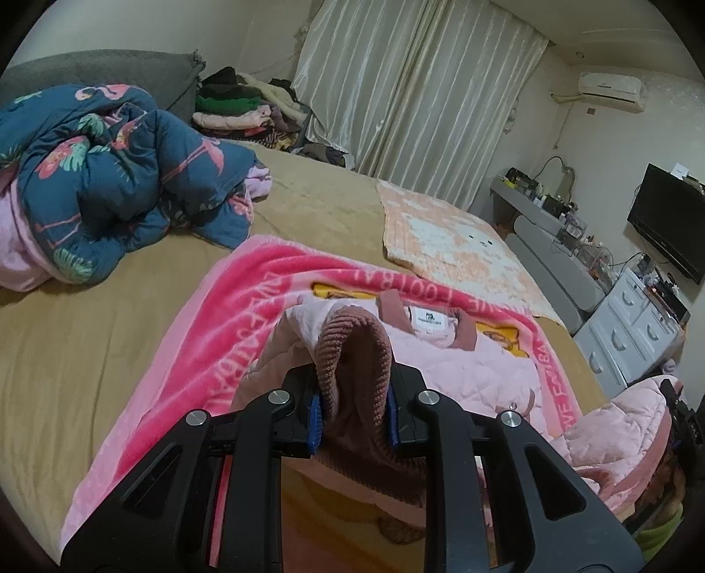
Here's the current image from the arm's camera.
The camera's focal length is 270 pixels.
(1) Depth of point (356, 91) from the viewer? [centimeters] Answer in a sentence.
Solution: The z-distance from the camera to point (356, 91) is 199.3 centimeters.
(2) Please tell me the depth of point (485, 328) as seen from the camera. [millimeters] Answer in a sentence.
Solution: The estimated depth of point (485, 328) from the camera is 625 millimeters.
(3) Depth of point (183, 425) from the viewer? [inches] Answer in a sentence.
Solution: In camera coordinates, point (183, 425) has a depth of 2.4 inches.
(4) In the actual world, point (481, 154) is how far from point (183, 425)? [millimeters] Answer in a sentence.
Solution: The real-world distance between point (481, 154) and point (183, 425) is approximately 2849 millimeters.
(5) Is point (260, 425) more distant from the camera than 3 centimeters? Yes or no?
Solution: Yes
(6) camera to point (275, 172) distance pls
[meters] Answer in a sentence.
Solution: Along the camera's viewing axis, point (275, 172) is 1.126 meters out.
